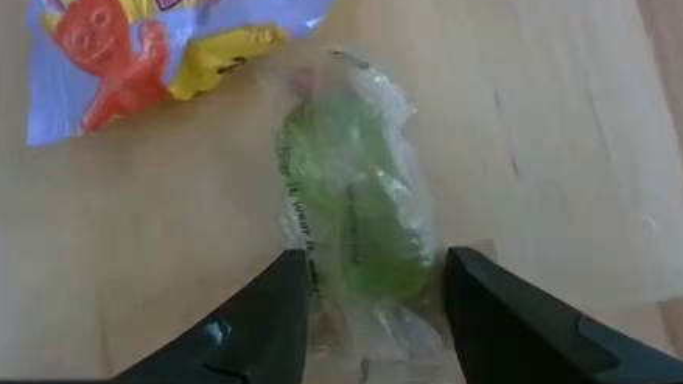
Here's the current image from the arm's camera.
Say how far the tool tip is from the green sweet located at [352, 195].
Options: 90mm | 45mm | 22mm | 180mm
Answer: 22mm
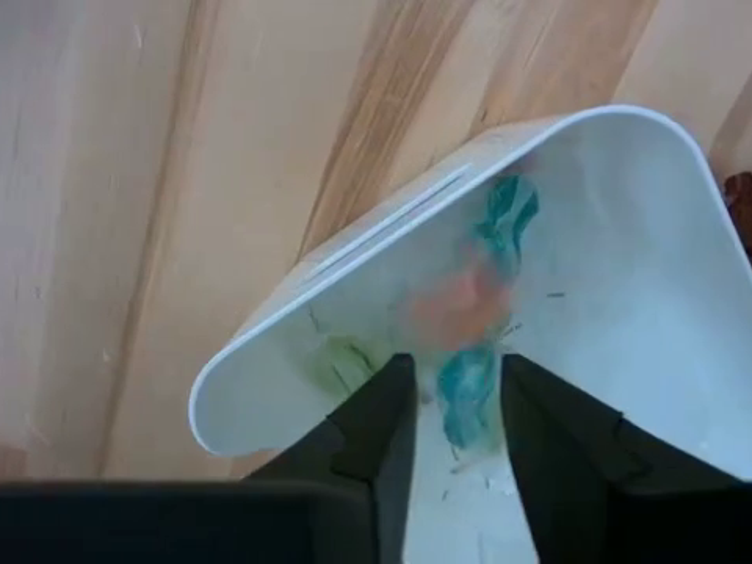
Say how far the tool tip is from the white tray located at [723, 339].
Options: 100mm | 141mm
Answer: 100mm
